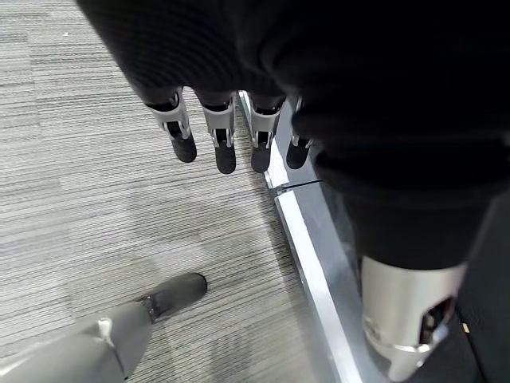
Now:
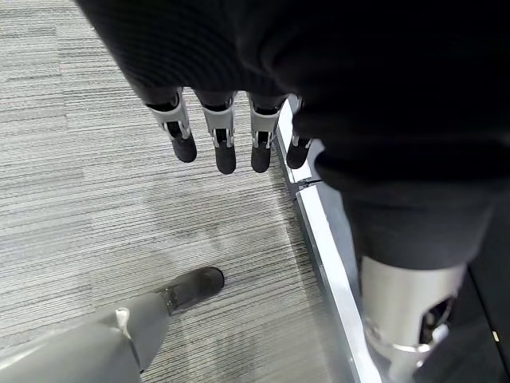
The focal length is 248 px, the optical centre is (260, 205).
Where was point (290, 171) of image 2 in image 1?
[271, 176]
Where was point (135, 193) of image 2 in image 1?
[114, 201]
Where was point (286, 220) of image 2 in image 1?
[267, 224]
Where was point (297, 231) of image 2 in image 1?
[278, 234]
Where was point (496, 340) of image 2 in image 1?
[467, 331]
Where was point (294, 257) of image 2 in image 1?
[276, 259]
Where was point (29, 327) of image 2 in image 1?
[7, 341]
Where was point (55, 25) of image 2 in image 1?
[26, 32]
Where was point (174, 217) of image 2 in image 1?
[154, 224]
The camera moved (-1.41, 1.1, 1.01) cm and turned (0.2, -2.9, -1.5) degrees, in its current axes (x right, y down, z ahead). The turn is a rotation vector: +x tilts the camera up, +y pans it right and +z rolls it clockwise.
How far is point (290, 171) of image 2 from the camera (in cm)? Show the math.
In image 1: (271, 176)
Lens distortion: small
With the camera's turn undone = (271, 176) rotated by (-0.2, 2.9, 1.5) degrees = (284, 177)
Shift in x = 284 - 290 = -6 px, too small to triangulate
Depth ≈ 48.7 cm
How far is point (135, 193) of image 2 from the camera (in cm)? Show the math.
In image 1: (114, 201)
Lens distortion: small
With the camera's turn undone = (114, 201) rotated by (-0.2, 2.9, 1.5) degrees = (131, 198)
Shift in y = 198 - 193 = 5 px, too small to triangulate
Depth ≈ 51.7 cm
